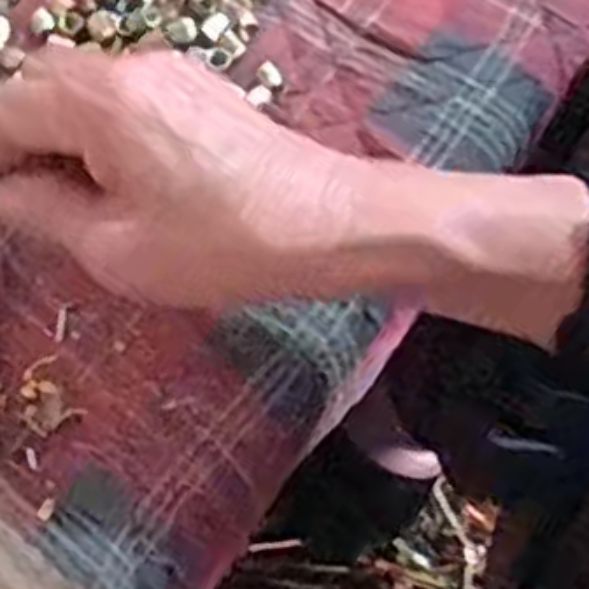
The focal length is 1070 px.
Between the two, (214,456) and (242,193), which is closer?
(242,193)

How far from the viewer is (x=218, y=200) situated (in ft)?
0.965

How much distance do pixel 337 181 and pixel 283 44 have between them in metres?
0.145

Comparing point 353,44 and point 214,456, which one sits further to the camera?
point 353,44

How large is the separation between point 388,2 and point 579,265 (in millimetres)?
185

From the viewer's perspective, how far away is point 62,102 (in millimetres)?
303

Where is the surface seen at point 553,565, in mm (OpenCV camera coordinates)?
(97, 102, 433)

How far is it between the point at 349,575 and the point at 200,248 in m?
0.472

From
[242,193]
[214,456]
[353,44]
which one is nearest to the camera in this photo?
[242,193]

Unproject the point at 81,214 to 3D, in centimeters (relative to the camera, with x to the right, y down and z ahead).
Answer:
(-6.5, -2.4, 32.0)

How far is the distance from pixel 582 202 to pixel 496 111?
0.414 ft

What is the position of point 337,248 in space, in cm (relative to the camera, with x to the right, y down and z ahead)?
(1.1, -1.3, 29.7)

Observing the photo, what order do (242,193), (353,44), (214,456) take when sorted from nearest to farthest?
1. (242,193)
2. (214,456)
3. (353,44)

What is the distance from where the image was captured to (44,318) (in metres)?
0.376

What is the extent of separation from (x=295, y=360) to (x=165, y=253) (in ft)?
0.318

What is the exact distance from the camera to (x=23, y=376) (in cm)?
36.7

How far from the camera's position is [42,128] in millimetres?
309

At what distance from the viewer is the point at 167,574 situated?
366 mm

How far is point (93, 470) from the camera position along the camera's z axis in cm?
35.9

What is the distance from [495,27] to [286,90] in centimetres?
9.2

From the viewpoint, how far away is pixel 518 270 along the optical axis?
0.302 meters

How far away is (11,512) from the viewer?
34.7cm
